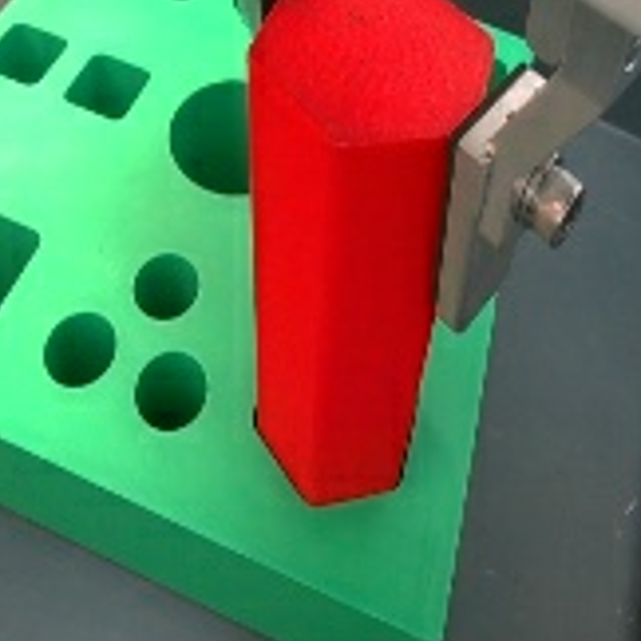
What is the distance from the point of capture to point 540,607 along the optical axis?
22.4cm

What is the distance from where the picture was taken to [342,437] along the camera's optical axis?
0.528 feet

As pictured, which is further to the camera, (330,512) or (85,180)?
(85,180)

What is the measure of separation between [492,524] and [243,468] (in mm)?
107

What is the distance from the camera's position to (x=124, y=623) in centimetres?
21.2

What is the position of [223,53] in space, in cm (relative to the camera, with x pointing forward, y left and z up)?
(27.6, 4.3, 8.9)

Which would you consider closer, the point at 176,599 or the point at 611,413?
the point at 176,599

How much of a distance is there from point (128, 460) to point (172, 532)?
0.020 metres

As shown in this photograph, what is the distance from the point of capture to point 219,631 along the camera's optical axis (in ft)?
0.699

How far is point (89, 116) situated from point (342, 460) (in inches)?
6.16

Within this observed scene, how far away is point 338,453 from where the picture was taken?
165 mm

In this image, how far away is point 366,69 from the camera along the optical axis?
119mm

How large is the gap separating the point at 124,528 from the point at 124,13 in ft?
0.586

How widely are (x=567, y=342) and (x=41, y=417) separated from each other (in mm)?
220

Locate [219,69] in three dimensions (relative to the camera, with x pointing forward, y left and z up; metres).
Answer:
(0.271, 0.044, 0.082)

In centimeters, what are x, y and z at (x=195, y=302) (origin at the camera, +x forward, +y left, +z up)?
(21.3, 4.2, 0.5)

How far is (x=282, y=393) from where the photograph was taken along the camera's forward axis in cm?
16.3

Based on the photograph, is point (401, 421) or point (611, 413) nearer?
point (401, 421)

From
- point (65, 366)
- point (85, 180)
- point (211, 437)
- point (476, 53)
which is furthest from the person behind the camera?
point (85, 180)

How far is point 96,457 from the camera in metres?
0.185

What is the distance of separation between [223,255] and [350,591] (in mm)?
100

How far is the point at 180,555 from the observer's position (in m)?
0.193

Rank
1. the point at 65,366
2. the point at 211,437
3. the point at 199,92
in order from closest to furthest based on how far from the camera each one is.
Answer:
the point at 211,437 < the point at 65,366 < the point at 199,92
